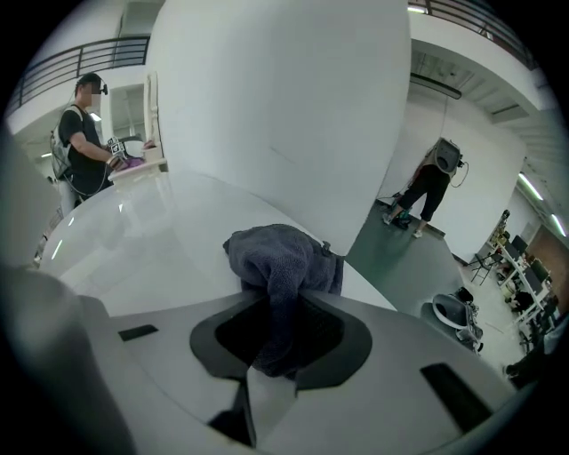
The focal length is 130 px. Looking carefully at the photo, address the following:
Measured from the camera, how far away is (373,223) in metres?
1.778

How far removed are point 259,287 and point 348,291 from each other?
0.345ft

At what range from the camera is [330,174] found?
0.173 meters

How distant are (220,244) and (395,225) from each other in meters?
2.478

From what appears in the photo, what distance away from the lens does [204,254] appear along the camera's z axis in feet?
0.520

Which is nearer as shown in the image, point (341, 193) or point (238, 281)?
point (238, 281)

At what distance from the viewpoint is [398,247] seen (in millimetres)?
1394

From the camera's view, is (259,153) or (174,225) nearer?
(174,225)

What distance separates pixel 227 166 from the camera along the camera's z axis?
12.60 inches

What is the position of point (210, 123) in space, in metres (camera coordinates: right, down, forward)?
(-0.203, -0.279, 0.291)

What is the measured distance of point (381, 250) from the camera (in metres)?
1.344

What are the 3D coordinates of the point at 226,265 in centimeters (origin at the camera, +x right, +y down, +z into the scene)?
(-7.0, 4.9, 15.1)

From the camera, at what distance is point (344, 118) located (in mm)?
130

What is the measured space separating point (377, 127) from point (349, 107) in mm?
40

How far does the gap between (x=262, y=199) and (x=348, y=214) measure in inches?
7.09

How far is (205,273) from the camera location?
137 mm

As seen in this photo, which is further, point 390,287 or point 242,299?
point 390,287

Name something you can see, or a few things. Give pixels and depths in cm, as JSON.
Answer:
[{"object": "dark grey terry cloth", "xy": [283, 257], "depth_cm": 10.3}]
